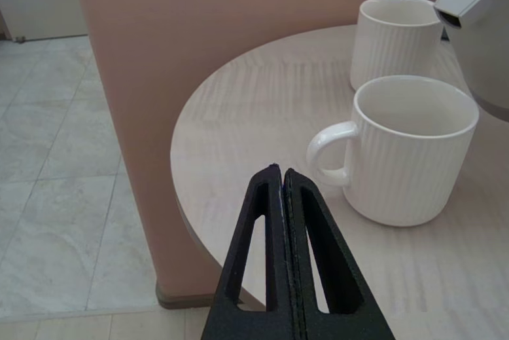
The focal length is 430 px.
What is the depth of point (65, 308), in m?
1.076
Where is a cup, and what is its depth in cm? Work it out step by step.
Pixel: (392, 40)
Edges: (354, 39), (436, 50)
Span in pixels = √((436 - 354)² + (50 - 39)²) = 83 px
Actual span ≈ 8.8 cm
Distance from the camera = focal length · actual span / span in pixels = 430 · 8.8 / 83 = 45.6 cm
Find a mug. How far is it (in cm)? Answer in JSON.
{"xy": [406, 151], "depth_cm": 29.3}
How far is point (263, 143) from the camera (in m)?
0.434
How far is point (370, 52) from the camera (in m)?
0.455
